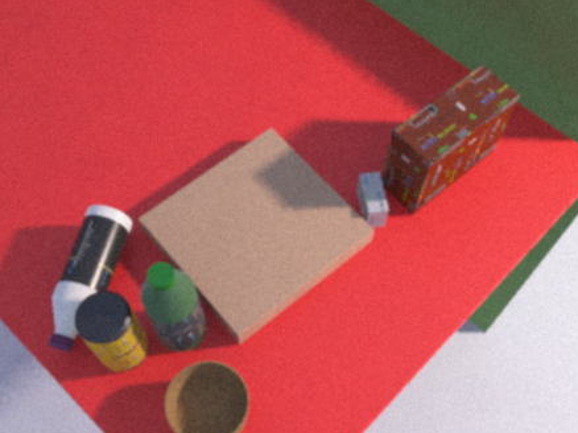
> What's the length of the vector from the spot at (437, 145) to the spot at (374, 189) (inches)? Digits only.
4
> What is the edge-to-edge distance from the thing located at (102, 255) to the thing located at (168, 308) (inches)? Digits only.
3
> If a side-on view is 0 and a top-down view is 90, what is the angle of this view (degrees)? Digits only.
61
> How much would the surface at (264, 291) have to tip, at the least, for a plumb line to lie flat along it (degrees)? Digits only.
90
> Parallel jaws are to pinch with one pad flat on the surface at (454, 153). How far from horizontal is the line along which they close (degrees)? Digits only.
1
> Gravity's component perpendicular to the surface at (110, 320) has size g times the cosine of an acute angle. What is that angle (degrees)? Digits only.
0
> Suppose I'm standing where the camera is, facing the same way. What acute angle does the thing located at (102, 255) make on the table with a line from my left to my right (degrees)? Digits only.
77
